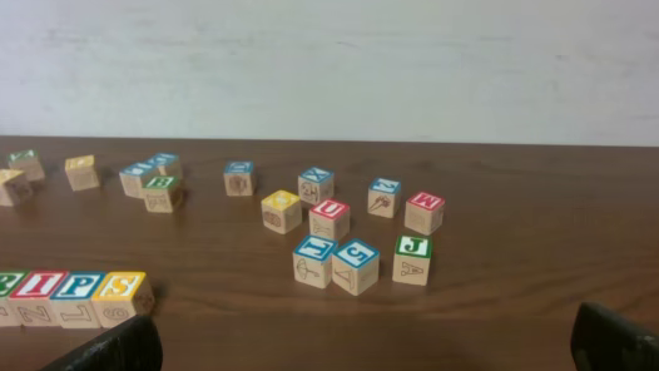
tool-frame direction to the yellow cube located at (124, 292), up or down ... down
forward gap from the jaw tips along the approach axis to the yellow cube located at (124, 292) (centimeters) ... 17
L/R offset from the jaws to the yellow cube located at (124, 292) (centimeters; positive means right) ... -17
